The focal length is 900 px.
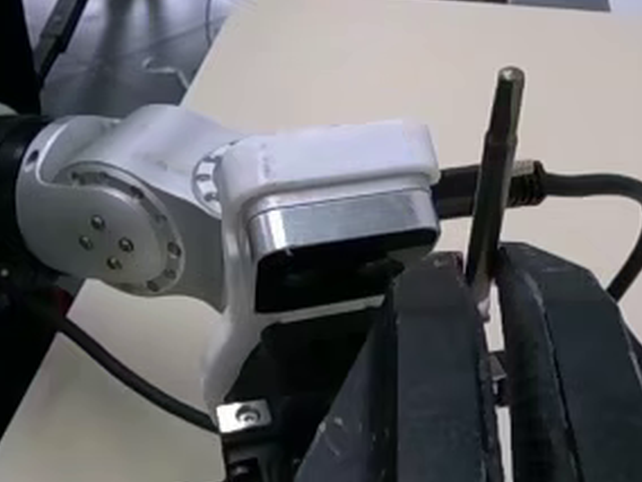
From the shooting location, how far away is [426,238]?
0.620 ft

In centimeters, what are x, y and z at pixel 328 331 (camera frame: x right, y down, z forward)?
(0.2, 2.0, 20.4)

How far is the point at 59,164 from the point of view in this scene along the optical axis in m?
0.304

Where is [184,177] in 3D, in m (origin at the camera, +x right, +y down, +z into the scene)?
(-0.044, -0.021, 0.289)

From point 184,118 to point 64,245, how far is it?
0.196 feet

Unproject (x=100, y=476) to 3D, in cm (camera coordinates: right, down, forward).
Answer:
(-8.8, 9.5, 37.0)

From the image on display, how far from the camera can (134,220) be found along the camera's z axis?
0.290 meters

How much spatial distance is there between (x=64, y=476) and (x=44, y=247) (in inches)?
4.20

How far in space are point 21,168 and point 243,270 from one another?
0.501ft

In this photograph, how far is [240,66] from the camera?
2.085ft

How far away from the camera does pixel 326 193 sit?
0.617ft

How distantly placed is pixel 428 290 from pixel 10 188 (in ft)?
0.866

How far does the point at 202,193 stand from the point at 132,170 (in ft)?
0.081

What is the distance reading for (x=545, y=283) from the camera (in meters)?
0.082

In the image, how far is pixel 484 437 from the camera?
0.214 ft

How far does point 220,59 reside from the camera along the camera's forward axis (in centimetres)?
64.5

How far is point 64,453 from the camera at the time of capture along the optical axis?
0.378m

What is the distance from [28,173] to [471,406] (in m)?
0.268
